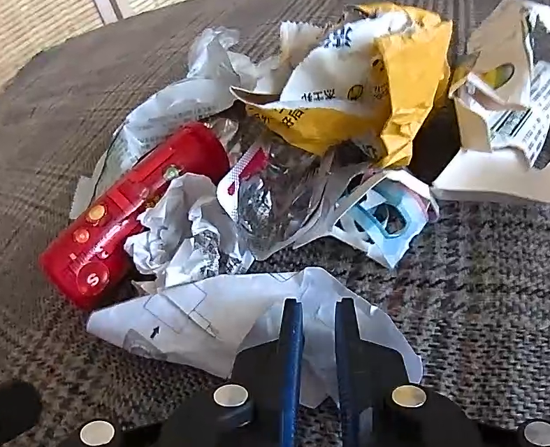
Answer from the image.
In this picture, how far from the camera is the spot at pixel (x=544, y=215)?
Around 13.4 centimetres
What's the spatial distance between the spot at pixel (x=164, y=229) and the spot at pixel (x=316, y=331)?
Around 6.2 centimetres
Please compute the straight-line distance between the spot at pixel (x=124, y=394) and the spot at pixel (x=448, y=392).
Around 10.5 centimetres
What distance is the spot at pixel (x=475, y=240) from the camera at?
Around 13.6 centimetres
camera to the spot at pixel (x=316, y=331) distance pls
Around 11.7 centimetres
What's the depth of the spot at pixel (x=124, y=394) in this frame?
Around 13.5 centimetres
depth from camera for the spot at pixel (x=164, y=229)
Around 14.3 centimetres
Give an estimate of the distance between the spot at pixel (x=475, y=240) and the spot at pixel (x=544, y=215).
Around 3.0 centimetres
